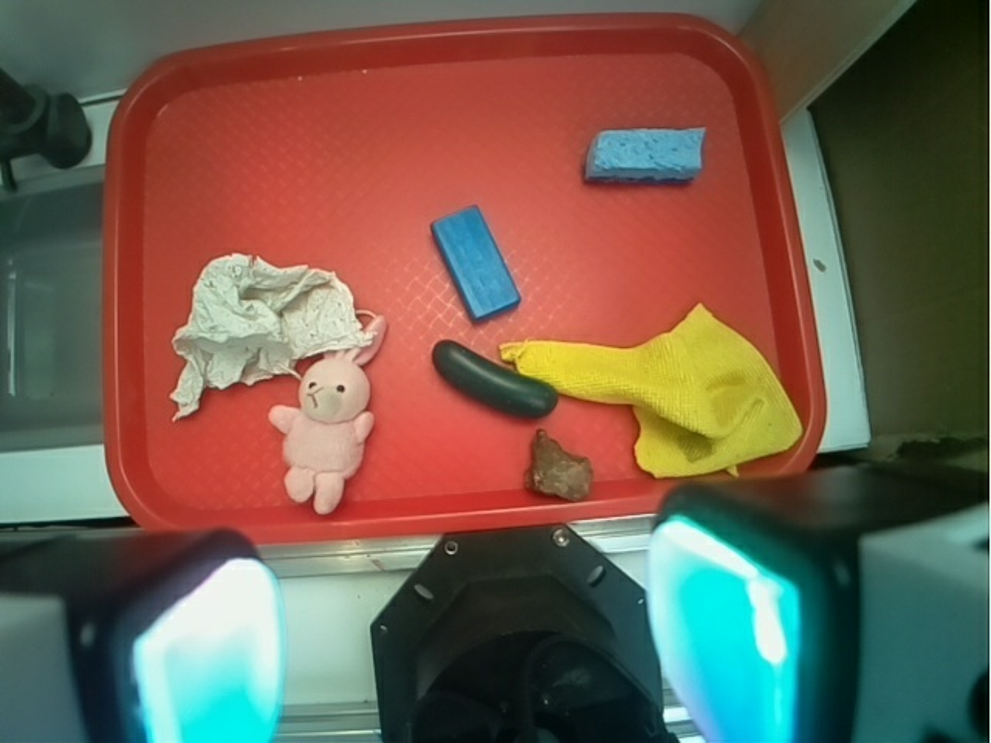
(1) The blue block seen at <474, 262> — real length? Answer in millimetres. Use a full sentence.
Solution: Measured end to end, the blue block seen at <474, 262> is approximately 60 millimetres.
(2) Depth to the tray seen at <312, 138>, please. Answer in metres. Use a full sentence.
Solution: The tray seen at <312, 138> is at a depth of 0.302 metres.
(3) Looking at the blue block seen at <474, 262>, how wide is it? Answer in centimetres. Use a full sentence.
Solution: The physical width of the blue block seen at <474, 262> comes out to 3.1 centimetres.
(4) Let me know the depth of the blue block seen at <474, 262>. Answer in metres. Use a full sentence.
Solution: The range from the camera to the blue block seen at <474, 262> is 0.279 metres.
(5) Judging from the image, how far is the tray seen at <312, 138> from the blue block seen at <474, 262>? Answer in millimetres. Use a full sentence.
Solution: The estimated distance from the blue block seen at <474, 262> to the tray seen at <312, 138> is 130 millimetres.
